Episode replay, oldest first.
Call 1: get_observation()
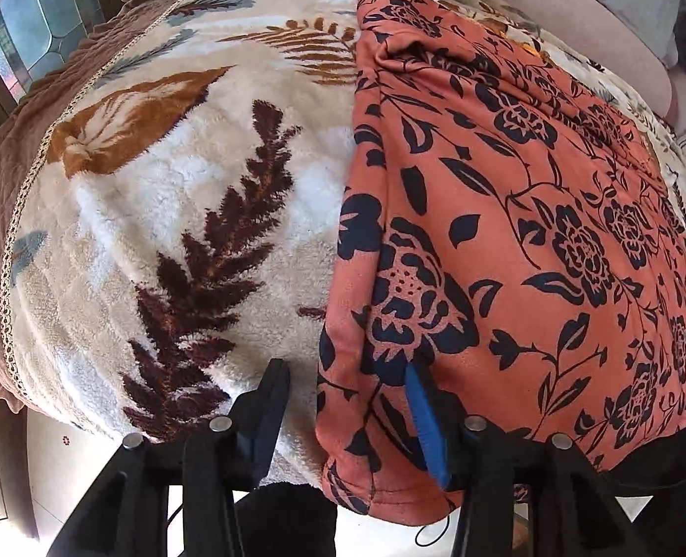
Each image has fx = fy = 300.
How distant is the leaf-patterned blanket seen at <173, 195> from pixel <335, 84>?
12.9cm.
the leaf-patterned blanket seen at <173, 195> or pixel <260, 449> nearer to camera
Pixel <260, 449>.
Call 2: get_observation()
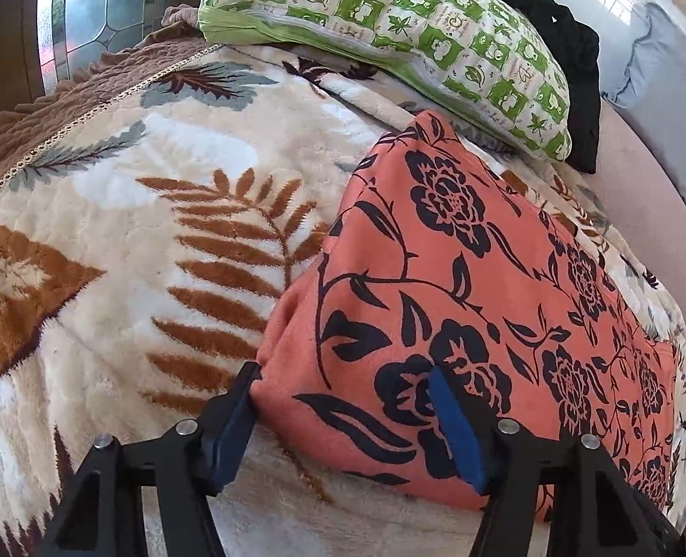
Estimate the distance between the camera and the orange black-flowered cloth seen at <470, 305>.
14.4cm.
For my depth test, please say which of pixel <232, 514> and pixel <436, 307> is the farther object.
Pixel <436, 307>.
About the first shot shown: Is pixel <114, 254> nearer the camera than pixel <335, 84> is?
Yep.
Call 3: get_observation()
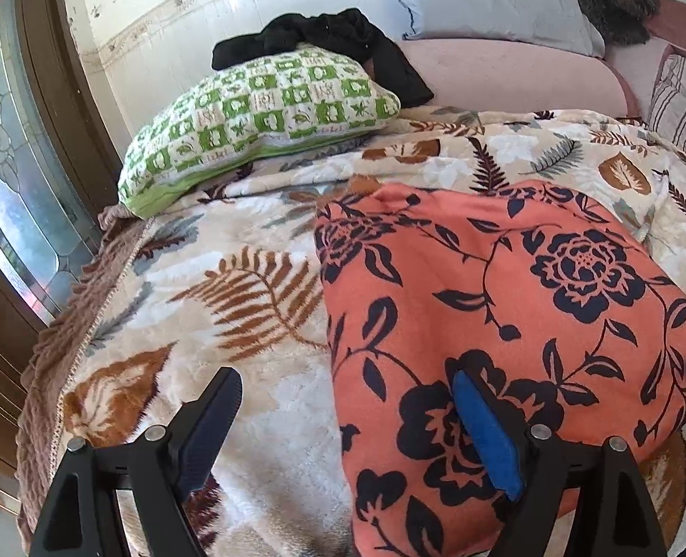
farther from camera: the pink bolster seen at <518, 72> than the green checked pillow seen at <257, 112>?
Yep.
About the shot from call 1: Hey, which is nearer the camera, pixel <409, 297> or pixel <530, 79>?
Pixel <409, 297>.
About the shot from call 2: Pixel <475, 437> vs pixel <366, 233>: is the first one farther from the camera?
Nope.
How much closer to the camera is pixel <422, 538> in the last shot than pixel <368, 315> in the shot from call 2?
4.9cm.
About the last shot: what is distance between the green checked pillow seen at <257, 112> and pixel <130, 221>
33.3cm.
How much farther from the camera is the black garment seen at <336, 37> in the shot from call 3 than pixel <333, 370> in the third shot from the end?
37.8cm.
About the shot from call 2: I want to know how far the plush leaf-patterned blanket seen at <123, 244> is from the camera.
13.0cm.
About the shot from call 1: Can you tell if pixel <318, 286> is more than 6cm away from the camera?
Yep.
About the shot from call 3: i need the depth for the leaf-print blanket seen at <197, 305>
27.3cm.
